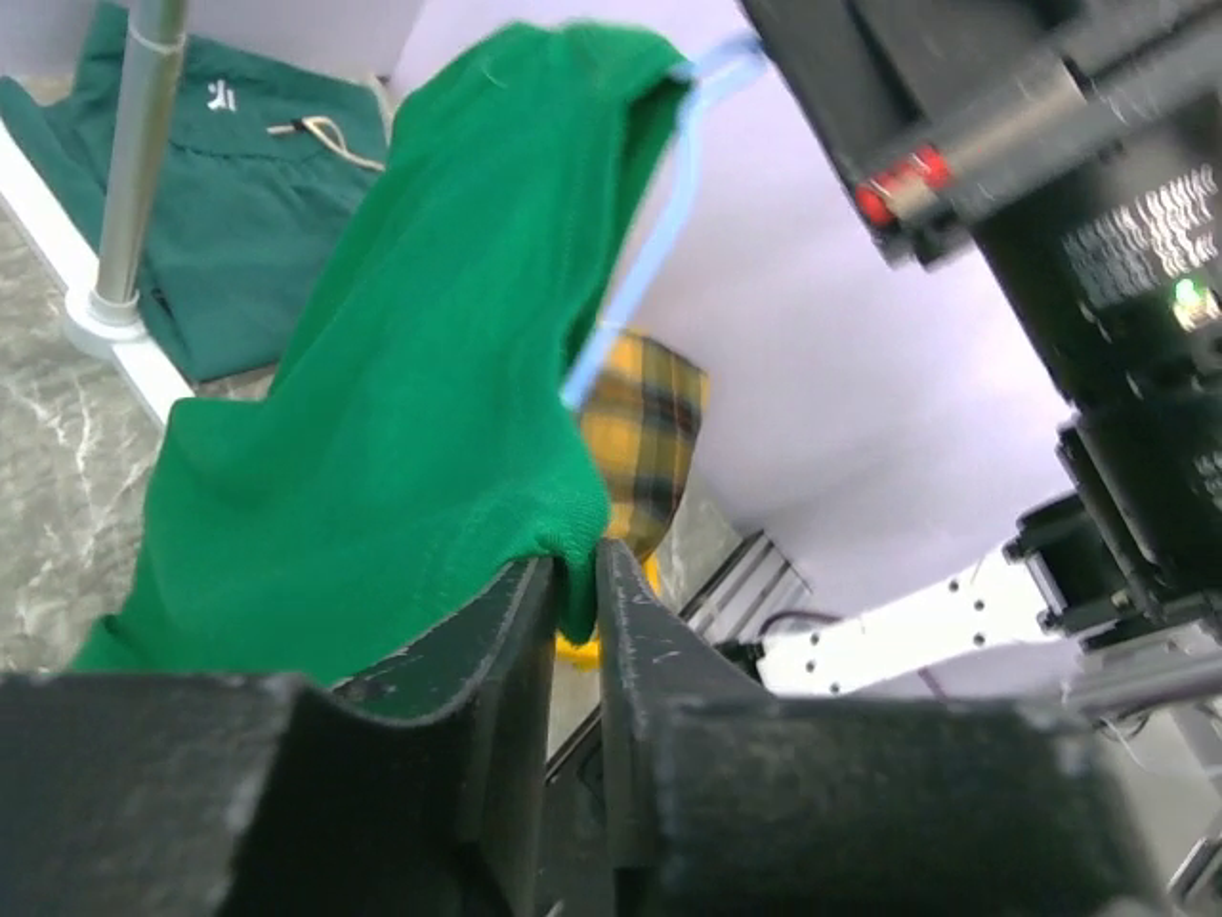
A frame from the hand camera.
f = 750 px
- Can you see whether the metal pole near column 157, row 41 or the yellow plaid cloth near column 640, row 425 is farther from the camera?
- The yellow plaid cloth.
